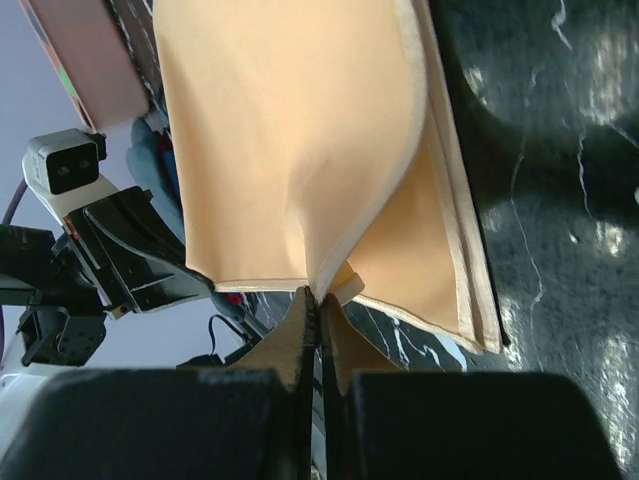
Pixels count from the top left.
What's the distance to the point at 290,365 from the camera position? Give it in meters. 0.077 meters
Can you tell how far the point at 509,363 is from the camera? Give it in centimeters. 17.3 centimeters
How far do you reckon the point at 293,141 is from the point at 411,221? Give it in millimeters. 94 millimeters
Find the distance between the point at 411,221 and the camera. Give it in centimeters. 17.3 centimeters
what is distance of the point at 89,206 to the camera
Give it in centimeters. 30.7 centimeters
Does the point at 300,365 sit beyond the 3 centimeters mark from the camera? Yes
